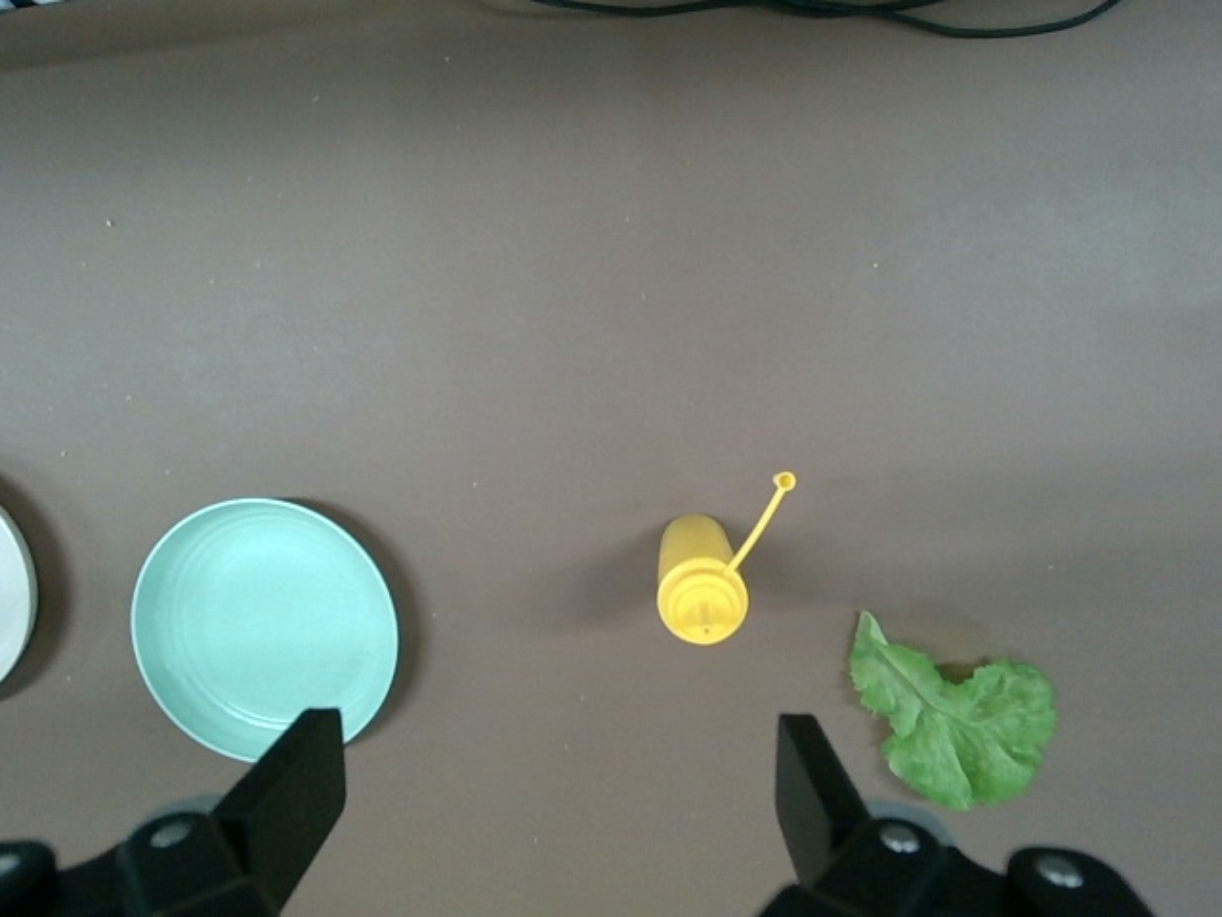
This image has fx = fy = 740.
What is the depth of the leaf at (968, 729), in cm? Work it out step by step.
Actual span: about 13.8 cm
Opposite edges: (860, 694), (1042, 754)
Span in pixels = sqrt((1042 - 860)^2 + (754 - 694)^2) = 192 px
Depth = focal length * actual span / span in pixels = 740 * 13.8 / 192 = 53.2 cm
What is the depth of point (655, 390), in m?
0.520
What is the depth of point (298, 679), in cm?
55.2
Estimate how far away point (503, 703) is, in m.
0.551
